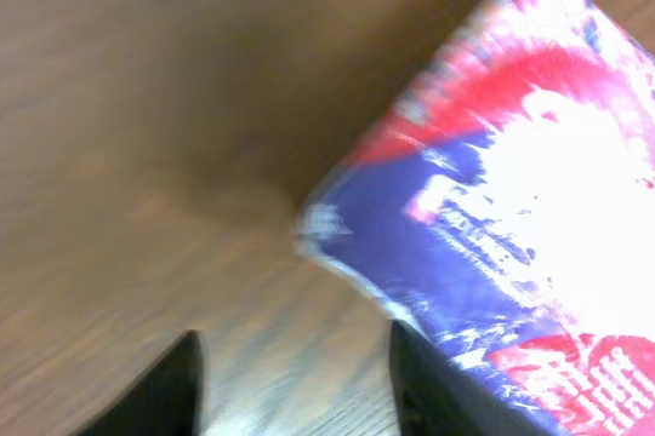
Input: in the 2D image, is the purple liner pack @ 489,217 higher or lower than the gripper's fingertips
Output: higher
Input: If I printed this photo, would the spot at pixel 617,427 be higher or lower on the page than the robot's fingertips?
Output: lower
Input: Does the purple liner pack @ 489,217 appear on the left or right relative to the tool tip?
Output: right
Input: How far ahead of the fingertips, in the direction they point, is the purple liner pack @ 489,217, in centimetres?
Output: 3.3
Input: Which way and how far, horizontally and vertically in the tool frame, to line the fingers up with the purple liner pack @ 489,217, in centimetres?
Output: right by 6.0, up by 2.3
